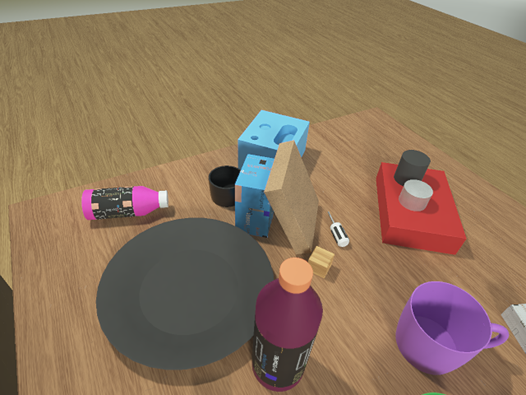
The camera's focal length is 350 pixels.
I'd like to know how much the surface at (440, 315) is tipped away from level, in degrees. about 82 degrees
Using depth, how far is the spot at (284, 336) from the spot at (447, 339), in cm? about 29.1 centimetres
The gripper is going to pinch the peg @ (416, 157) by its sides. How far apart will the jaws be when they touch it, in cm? about 5.0 centimetres
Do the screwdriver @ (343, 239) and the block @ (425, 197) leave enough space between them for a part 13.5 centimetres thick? no
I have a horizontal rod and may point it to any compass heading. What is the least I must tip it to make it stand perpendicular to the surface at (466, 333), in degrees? about 5 degrees
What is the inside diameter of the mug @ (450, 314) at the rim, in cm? about 9.2 centimetres
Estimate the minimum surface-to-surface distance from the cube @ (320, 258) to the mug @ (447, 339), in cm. about 11.8 centimetres
